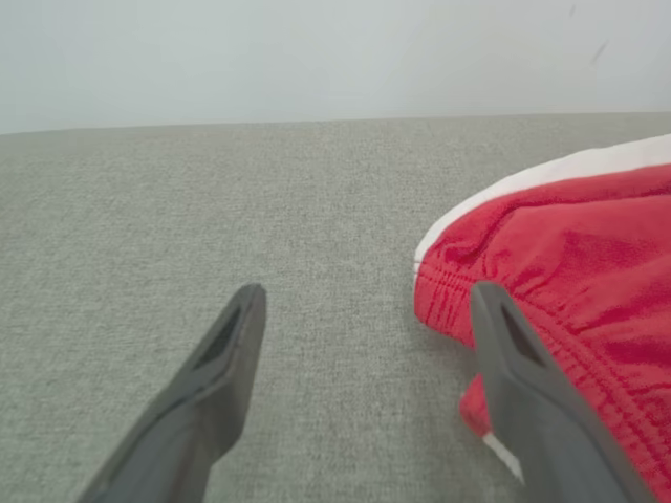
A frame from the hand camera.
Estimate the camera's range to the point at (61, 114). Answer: 50.1 centimeters
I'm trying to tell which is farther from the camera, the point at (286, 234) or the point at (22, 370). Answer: the point at (286, 234)
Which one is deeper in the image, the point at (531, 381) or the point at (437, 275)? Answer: the point at (437, 275)
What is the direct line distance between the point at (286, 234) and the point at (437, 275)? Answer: 8.5 centimeters
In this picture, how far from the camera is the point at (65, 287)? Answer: 20.4 centimeters
